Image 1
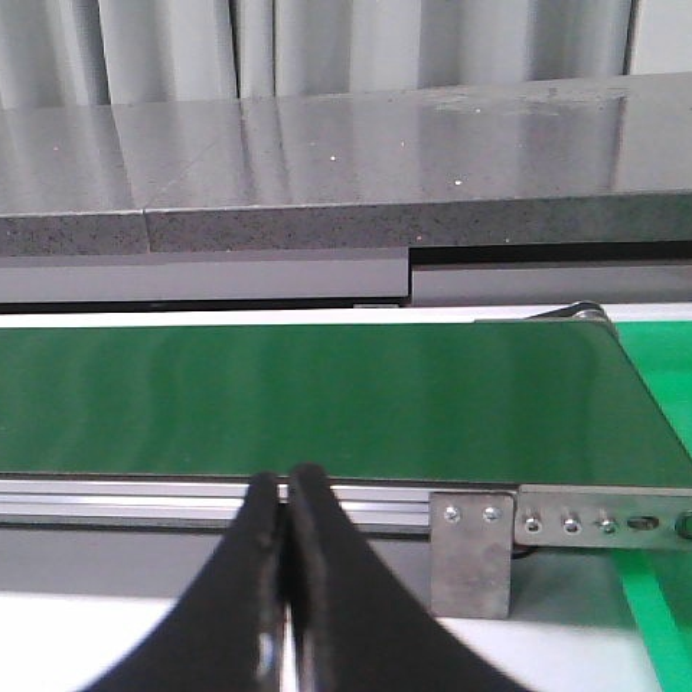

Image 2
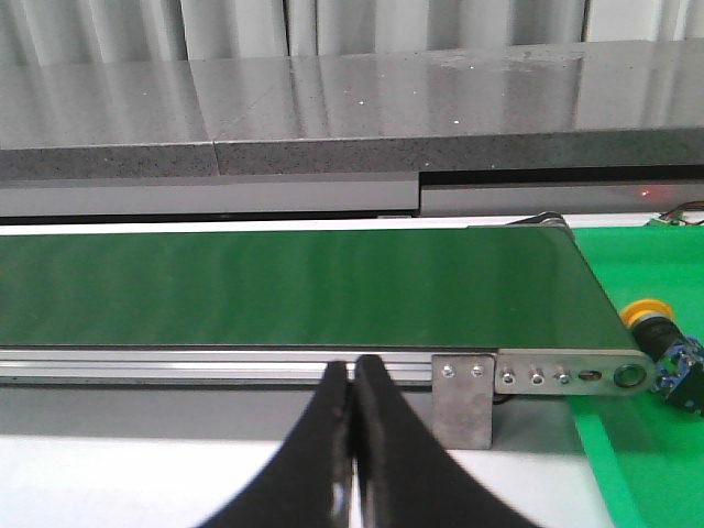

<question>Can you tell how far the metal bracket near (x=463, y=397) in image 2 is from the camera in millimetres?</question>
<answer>287 millimeters</answer>
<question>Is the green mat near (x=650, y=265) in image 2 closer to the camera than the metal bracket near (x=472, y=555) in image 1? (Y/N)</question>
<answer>N</answer>
